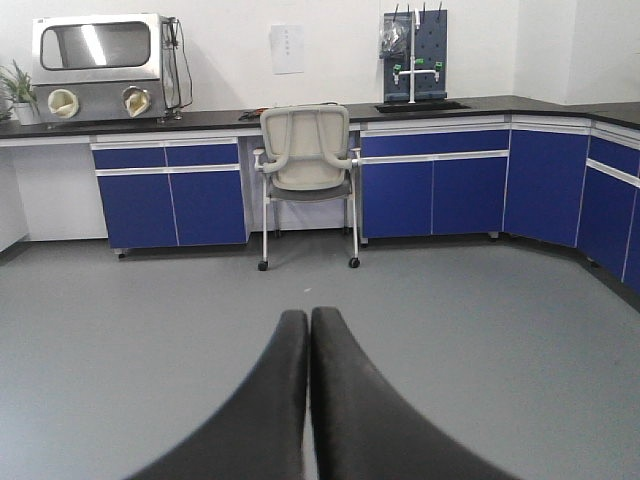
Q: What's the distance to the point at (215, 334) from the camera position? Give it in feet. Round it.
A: approximately 7 feet
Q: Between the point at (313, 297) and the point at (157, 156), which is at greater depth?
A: the point at (157, 156)
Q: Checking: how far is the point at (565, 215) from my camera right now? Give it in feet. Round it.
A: approximately 8 feet
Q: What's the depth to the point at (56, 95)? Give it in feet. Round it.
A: approximately 9 feet
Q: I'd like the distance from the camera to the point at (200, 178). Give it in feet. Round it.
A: approximately 9 feet
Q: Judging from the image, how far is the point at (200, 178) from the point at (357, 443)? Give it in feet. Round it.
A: approximately 9 feet
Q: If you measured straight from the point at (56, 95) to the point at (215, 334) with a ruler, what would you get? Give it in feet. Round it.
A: approximately 5 feet
